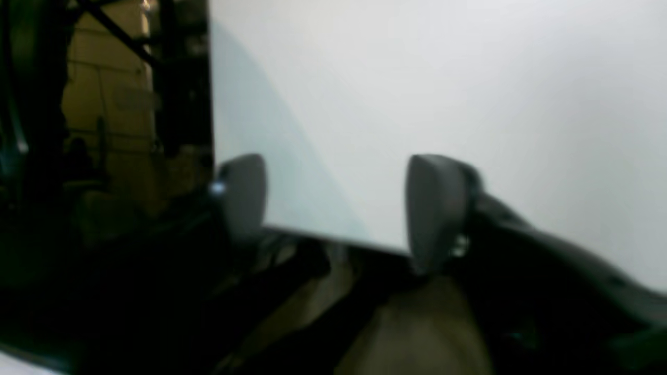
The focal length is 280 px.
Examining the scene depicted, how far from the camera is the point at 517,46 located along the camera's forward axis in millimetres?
154

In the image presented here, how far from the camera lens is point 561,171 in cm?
14.9

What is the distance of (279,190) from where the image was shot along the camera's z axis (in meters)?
0.253

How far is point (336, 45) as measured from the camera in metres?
0.209

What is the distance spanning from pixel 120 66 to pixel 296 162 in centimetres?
162.4

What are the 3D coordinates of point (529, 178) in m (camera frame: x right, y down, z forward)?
(0.106, -0.007, 0.157)

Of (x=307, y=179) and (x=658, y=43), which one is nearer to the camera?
(x=658, y=43)

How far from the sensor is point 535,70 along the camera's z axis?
15.1cm

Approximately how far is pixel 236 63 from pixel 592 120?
267mm

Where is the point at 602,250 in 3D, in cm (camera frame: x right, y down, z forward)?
(13.5, 3.1, 14.3)

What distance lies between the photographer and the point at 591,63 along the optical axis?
0.139m

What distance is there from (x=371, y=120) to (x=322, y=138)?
43 millimetres

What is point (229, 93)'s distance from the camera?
0.272 meters

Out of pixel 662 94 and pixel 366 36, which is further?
pixel 366 36

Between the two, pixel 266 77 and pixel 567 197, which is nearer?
pixel 567 197

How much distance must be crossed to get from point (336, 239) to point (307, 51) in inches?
5.92

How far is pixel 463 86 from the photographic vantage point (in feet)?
0.555

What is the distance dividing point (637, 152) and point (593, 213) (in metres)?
0.034

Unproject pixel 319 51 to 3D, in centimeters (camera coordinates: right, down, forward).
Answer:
(-1.5, -10.6, 21.7)

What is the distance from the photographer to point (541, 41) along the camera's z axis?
14.8 centimetres

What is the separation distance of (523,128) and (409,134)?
6.4 cm
